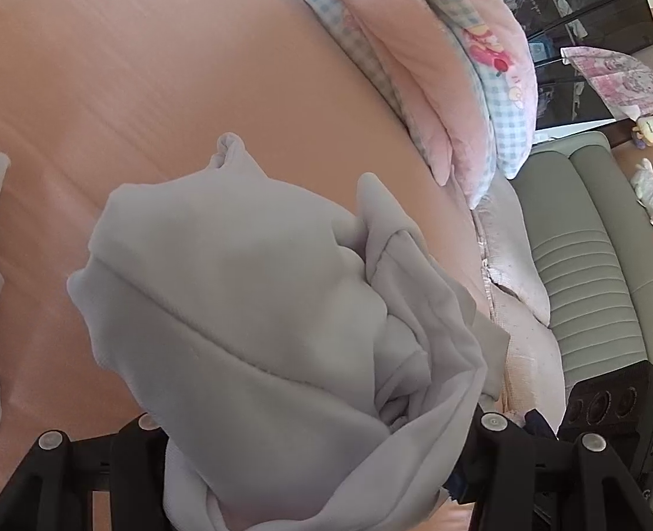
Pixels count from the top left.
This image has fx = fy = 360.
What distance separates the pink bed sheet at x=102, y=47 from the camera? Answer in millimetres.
Approximately 205 mm.
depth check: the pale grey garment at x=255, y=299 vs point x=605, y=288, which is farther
Point x=605, y=288 is farther.
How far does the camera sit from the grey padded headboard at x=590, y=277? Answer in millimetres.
That's 937 mm.
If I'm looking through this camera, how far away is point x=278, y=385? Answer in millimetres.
Somewhere near 79 mm.
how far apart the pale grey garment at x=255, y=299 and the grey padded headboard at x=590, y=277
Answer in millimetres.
1215 mm
